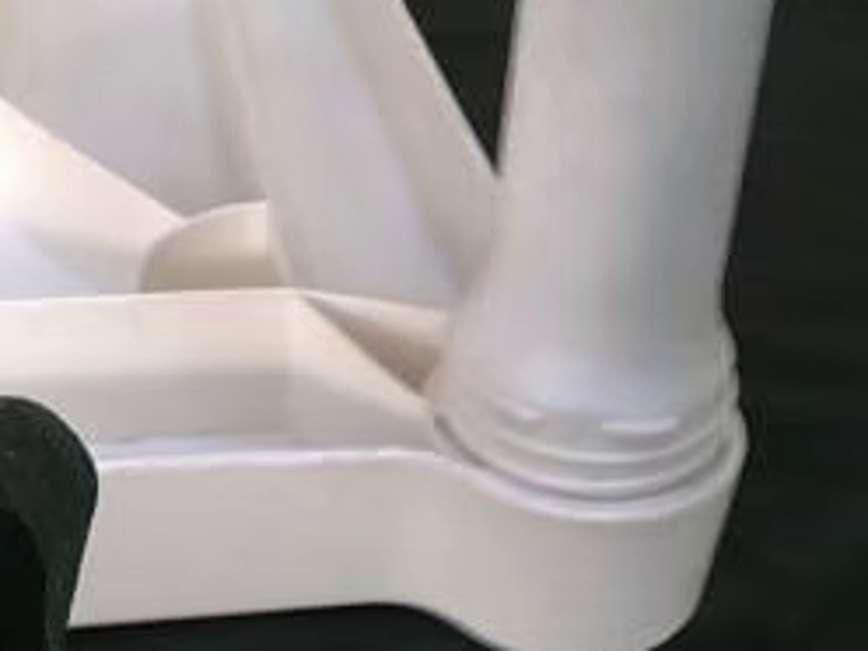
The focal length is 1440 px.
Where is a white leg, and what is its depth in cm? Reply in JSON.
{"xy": [586, 379], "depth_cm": 25.9}
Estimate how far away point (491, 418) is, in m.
0.264
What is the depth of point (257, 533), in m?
0.257
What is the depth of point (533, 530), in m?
0.264
